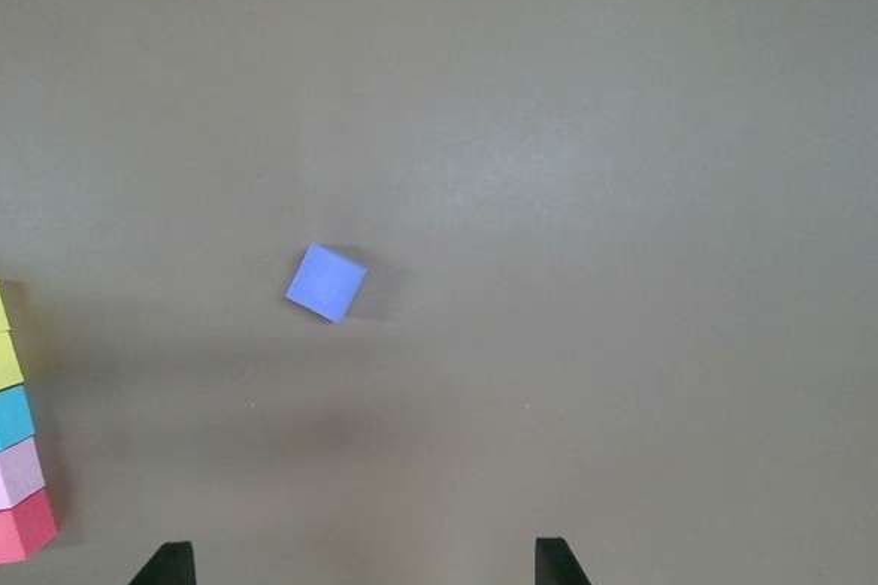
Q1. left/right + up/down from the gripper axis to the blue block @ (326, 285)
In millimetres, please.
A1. It's 62 millimetres to the left and 65 millimetres up.

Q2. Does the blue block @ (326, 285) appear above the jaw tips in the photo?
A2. Yes.

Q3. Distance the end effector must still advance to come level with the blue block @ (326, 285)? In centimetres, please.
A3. 42.2 centimetres or so.

